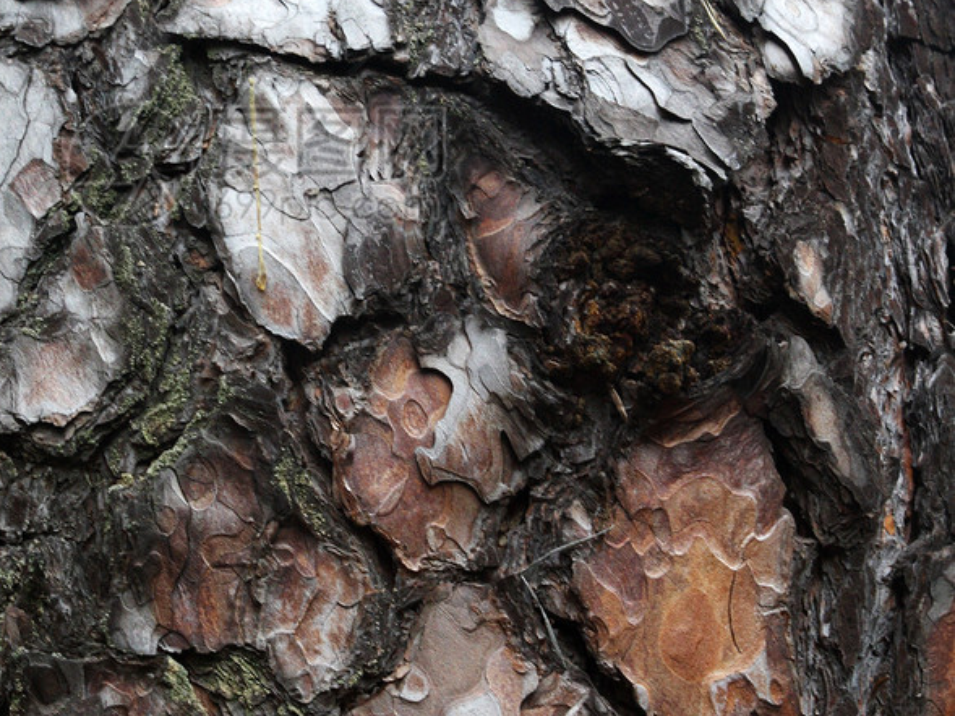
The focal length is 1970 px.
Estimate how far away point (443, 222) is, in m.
0.57
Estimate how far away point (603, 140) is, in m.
0.56
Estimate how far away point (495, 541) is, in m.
0.55
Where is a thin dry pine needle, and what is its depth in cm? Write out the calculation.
Location: (258, 183)
Opposite edges: (252, 75), (261, 289)
Apparent span = √((261 − 252)² + (289 − 75)²) = 214 px
Physical span ≈ 6.0 cm
Depth = focal length × physical span ÷ apparent span = 1970 × 6.0 ÷ 214 = 55.2 cm
